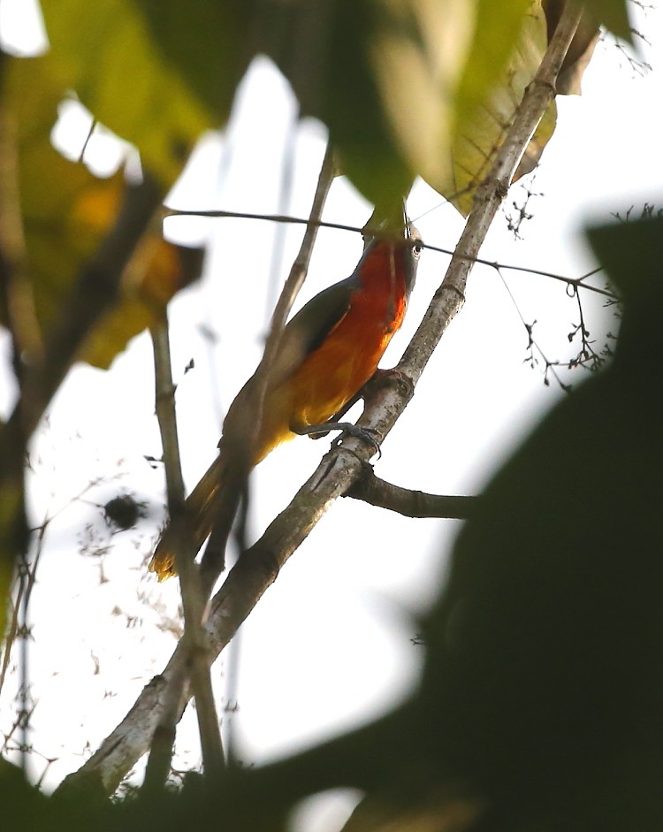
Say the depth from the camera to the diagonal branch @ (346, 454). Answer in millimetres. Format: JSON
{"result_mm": 735}
